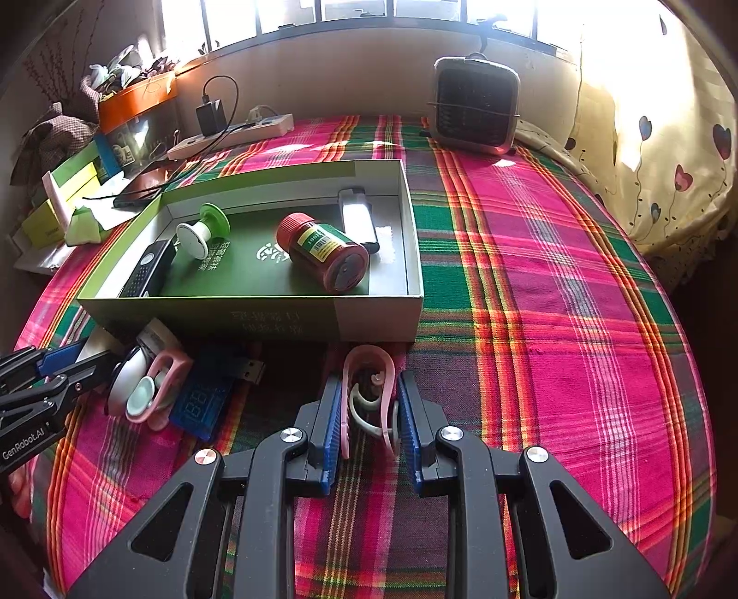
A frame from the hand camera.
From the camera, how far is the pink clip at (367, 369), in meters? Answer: 0.125 meters
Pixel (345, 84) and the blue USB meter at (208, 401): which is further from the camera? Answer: Pixel (345, 84)
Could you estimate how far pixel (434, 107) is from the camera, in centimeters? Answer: 29.6 centimeters
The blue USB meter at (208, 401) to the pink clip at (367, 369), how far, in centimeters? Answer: 7.7 centimeters
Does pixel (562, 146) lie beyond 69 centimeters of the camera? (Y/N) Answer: N
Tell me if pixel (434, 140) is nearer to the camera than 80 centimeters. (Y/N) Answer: Y
